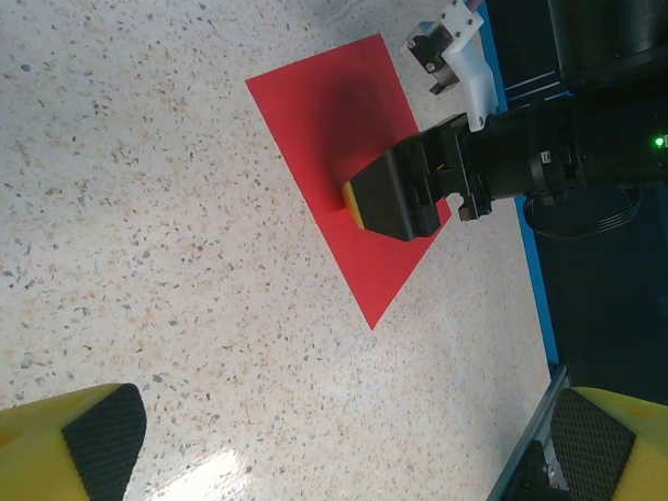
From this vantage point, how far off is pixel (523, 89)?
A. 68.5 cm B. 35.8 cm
A.

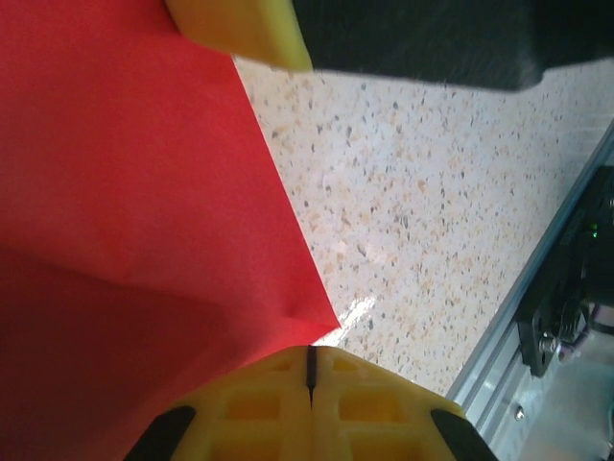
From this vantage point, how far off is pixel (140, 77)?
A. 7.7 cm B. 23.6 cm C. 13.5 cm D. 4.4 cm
A.

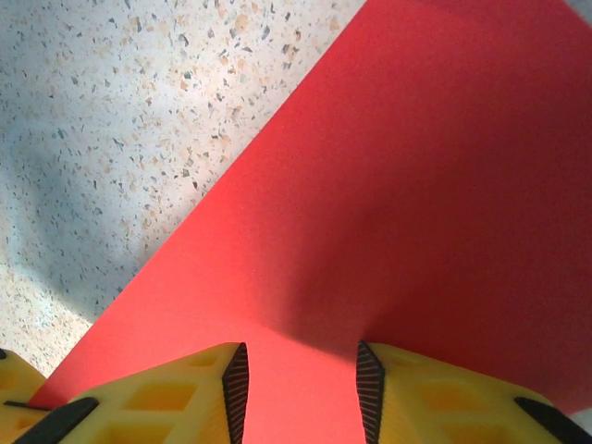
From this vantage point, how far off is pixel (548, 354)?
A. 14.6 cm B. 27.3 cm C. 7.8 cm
C.

